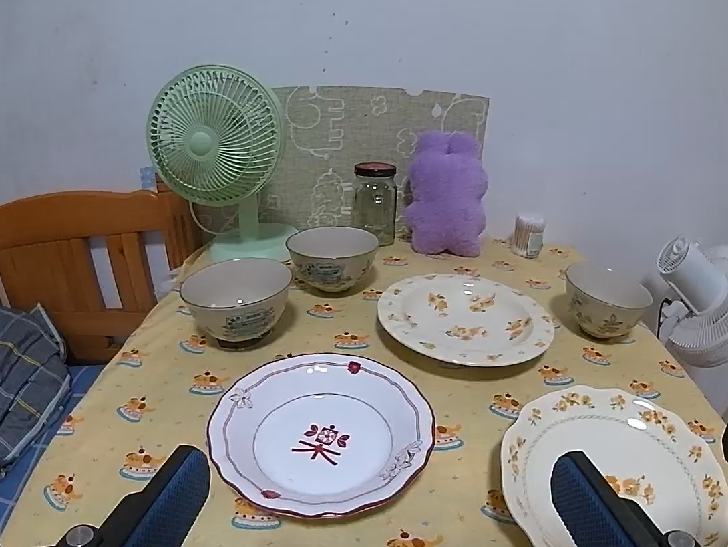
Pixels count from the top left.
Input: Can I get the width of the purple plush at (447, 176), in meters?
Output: 0.120 meters
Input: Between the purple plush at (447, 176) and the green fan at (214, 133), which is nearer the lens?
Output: the green fan
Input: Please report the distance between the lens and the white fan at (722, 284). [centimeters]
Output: 61.9 centimeters
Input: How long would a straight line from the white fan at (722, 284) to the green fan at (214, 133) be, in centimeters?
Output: 94.8 centimeters
